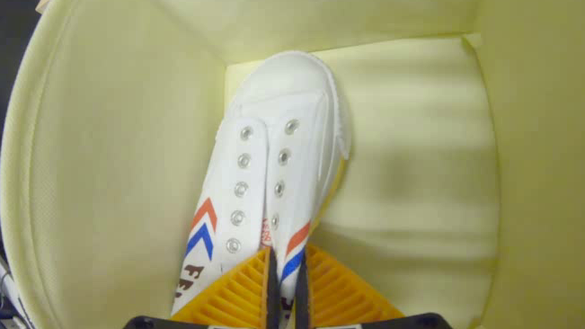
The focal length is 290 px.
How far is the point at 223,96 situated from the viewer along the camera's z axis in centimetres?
22.2

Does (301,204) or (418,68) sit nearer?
(301,204)

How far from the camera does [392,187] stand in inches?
7.03

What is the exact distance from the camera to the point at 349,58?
195 millimetres

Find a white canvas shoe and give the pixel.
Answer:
(266, 160)

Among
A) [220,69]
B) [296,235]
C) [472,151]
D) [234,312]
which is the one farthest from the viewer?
[220,69]

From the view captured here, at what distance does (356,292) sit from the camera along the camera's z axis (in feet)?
0.333

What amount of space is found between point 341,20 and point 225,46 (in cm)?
8.9

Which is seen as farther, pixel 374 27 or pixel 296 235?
pixel 374 27

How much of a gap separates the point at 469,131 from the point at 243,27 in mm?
174

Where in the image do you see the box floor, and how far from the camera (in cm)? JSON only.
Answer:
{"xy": [423, 160], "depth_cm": 17.5}

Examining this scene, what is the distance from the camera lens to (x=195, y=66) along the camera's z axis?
0.616 ft

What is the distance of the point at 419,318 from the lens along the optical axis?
0.227ft

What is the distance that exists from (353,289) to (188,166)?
5.50 inches

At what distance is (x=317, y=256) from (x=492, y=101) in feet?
0.517

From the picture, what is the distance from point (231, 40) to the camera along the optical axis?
189mm

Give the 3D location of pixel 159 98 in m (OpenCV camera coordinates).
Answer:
(-0.082, -0.045, 0.161)

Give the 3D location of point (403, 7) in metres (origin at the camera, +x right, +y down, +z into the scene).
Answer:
(0.072, -0.111, 0.147)

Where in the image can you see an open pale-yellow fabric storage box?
(109, 142)

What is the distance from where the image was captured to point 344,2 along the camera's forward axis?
0.147 metres
